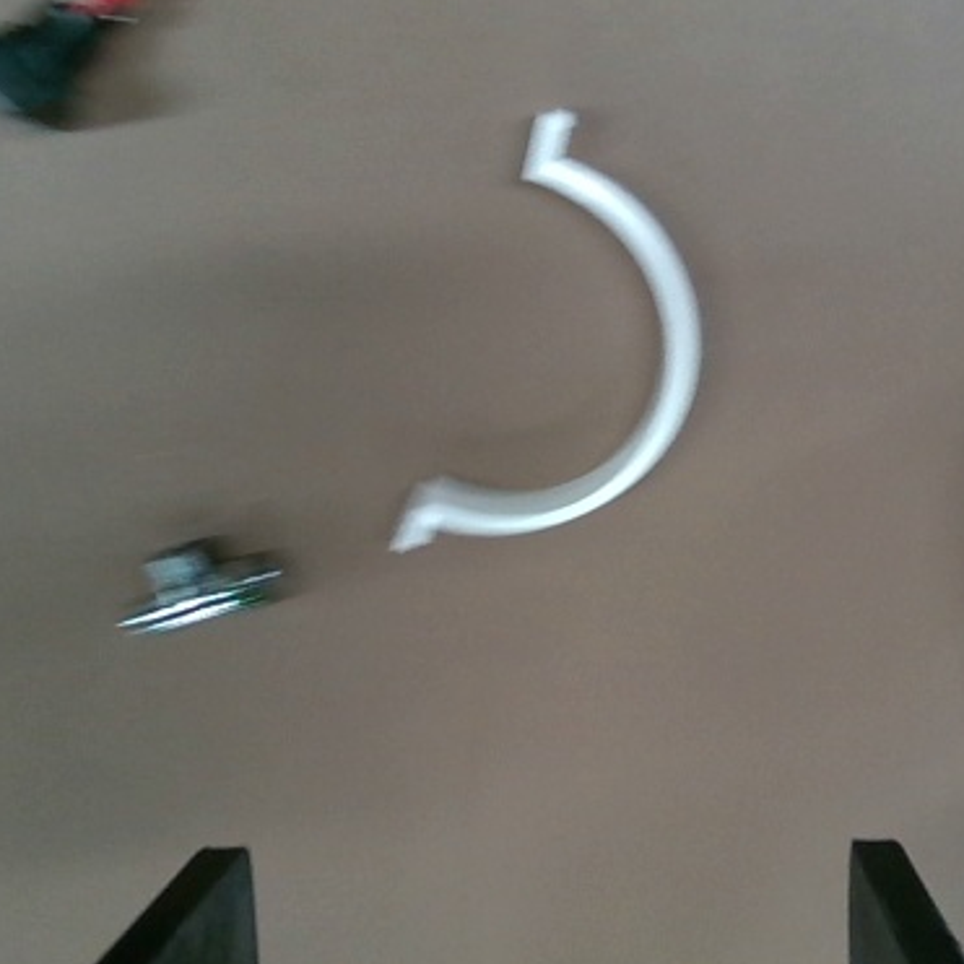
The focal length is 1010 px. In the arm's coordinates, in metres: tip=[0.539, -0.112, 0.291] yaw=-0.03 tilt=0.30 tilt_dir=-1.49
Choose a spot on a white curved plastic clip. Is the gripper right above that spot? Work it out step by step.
White curved plastic clip: at (443, 505)
Where the gripper would land: (571, 370)
Offset right in the picture ≈ -0.058 m
Offset up in the picture ≈ -0.056 m
Picture right, in the arm's axes = (cos(yaw), sin(yaw)) = (cos(-0.03), sin(-0.03)) = (1.000, -0.030)
Picture up, in the arm's axes = (-sin(yaw), cos(yaw)) = (0.030, 1.000)
Move = offset right * picture right + offset up * picture up = -0.058 * (1.000, -0.030) + (-0.056) * (0.030, 1.000) = (-0.060, -0.054) m
New position = tip + move = (0.539, -0.112) + (-0.060, -0.054) = (0.479, -0.166) m
Distance to move = sqrt((-0.060)^2 + (-0.054)^2) = 0.081 m
Lined up (within 0.02 m)? 0.081 >= 0.02, so no
